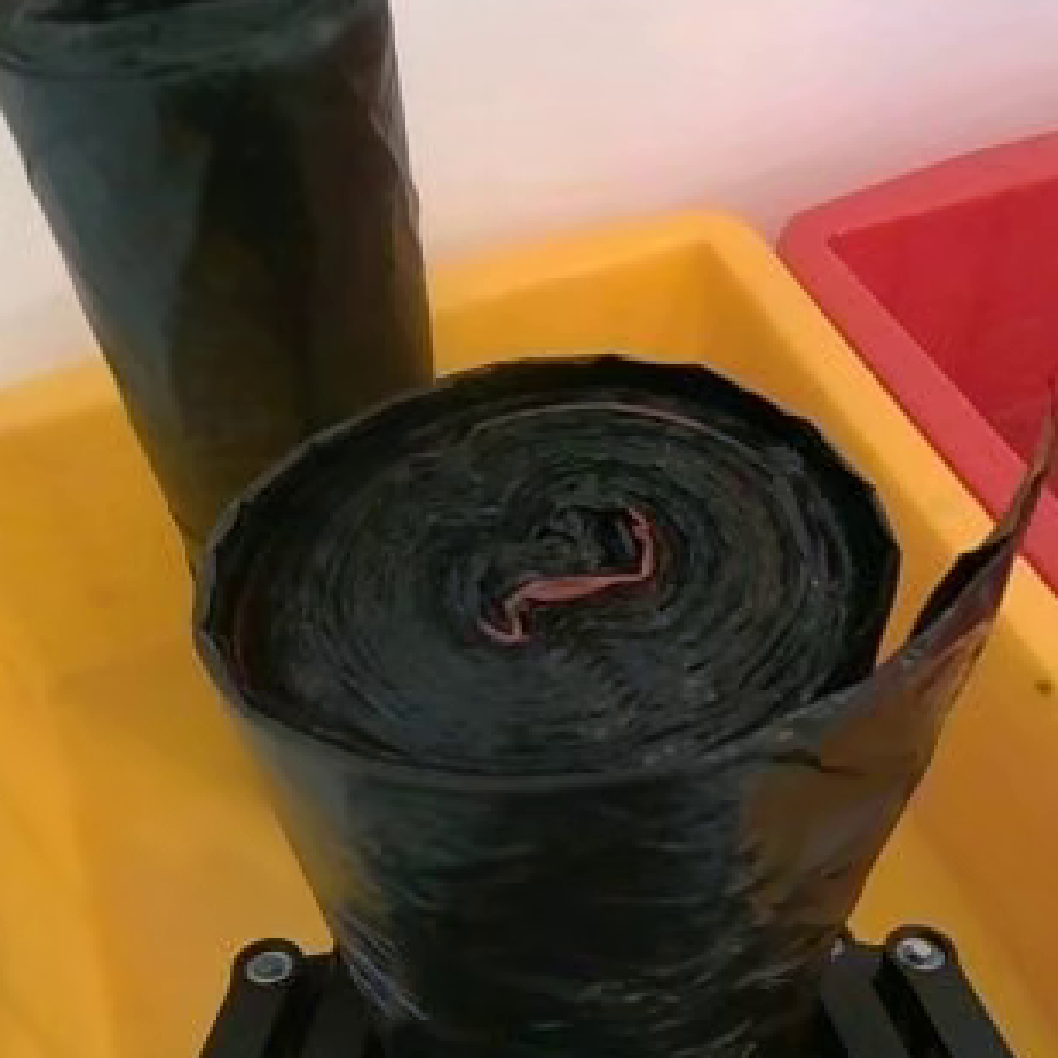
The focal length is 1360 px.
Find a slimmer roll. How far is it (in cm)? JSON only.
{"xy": [218, 180], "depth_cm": 15.5}
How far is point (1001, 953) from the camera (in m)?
0.243
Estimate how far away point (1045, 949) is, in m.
0.228
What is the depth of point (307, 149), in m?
0.156
